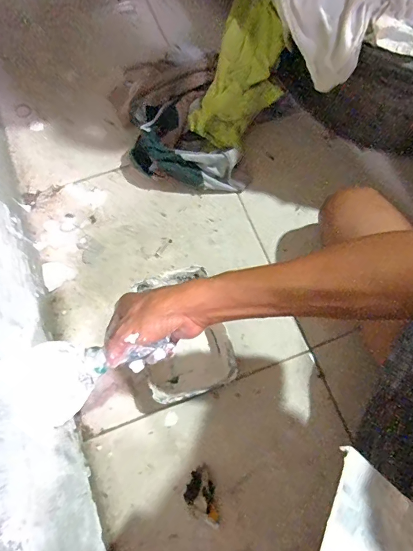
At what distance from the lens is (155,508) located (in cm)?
47.0

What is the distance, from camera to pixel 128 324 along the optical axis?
0.339m

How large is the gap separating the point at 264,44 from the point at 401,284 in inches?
18.82

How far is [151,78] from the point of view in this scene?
24.22 inches

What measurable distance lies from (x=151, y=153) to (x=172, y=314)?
0.368 meters

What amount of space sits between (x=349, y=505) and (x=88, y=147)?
65.4 centimetres

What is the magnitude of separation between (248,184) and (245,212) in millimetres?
57

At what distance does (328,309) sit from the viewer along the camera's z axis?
1.065 ft

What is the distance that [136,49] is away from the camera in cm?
73.5

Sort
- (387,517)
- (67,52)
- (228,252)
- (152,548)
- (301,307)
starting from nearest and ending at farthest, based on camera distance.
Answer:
1. (387,517)
2. (301,307)
3. (152,548)
4. (228,252)
5. (67,52)

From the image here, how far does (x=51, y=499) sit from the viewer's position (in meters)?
0.392

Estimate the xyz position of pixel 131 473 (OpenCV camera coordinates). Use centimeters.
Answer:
(-9.6, 25.4, 48.9)

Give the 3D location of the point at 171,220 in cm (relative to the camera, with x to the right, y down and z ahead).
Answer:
(-5.6, -9.0, 61.3)

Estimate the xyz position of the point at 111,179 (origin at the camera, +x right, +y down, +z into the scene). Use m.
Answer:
(-0.164, -0.167, 0.652)

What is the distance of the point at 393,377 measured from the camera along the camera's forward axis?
1.345ft

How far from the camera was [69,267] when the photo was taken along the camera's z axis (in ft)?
1.951

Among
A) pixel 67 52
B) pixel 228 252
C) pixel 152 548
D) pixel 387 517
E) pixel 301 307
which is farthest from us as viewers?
pixel 67 52

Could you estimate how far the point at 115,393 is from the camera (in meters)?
0.529

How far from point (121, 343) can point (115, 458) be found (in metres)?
0.231

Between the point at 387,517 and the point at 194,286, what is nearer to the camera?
the point at 387,517

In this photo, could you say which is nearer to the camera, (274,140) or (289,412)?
(289,412)

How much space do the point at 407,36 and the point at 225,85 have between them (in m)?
0.259

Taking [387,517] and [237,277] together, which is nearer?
[387,517]
